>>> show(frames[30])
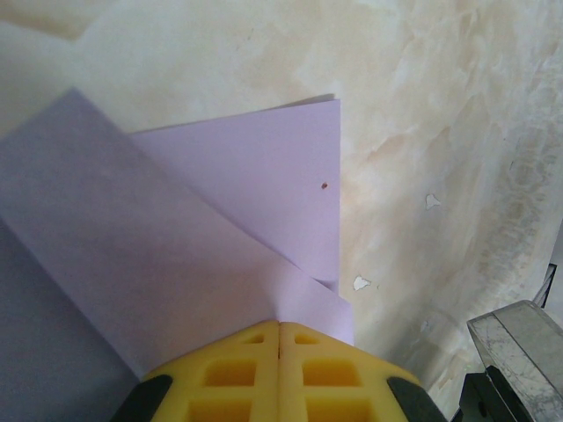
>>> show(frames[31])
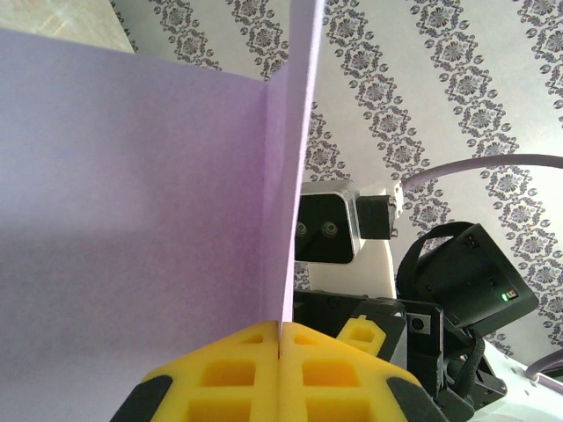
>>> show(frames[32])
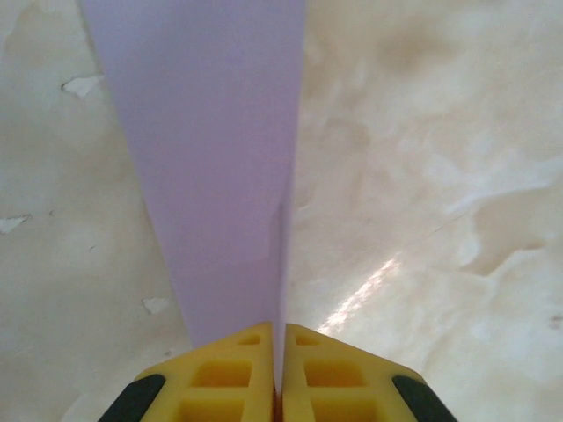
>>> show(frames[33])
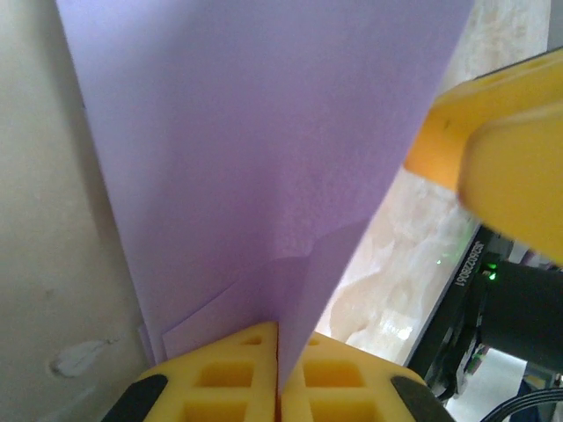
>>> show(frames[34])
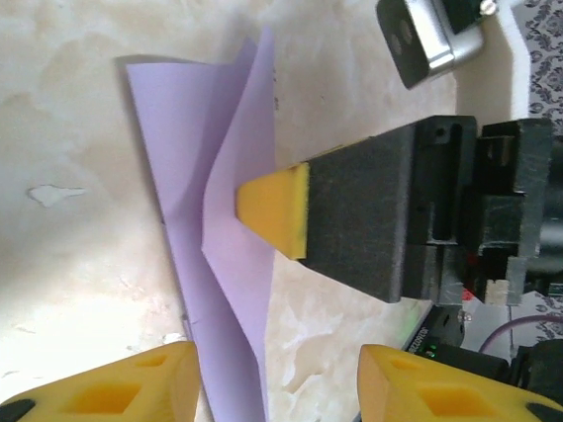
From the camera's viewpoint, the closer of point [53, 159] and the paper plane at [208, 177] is point [53, 159].
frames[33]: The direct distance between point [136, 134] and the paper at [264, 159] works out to 3 cm.
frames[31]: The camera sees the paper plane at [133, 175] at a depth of 12 cm.
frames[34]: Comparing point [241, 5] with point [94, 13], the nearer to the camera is point [94, 13].
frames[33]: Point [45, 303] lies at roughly 6 cm from the camera.
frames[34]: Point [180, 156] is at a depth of 16 cm.
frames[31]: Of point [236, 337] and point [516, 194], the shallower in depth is point [236, 337].
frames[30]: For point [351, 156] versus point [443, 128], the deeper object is point [443, 128].
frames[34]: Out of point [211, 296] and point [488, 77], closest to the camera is point [488, 77].
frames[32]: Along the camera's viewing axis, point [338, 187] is 13 cm out.
